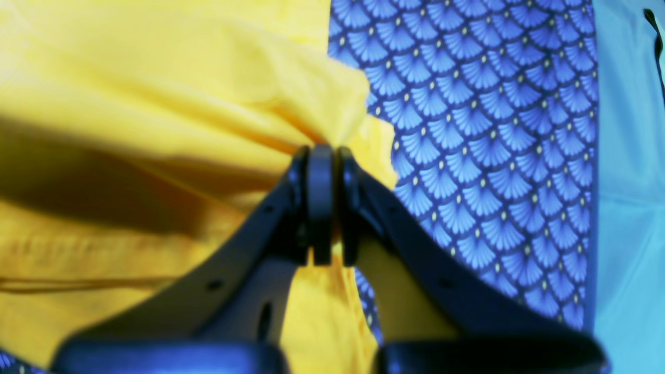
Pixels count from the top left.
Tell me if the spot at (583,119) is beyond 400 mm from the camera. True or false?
False
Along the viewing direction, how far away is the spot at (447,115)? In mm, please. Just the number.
221
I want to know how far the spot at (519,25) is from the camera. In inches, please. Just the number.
10.0
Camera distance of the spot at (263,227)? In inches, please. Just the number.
3.0
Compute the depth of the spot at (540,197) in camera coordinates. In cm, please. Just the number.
22.9
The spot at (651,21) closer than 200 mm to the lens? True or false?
False
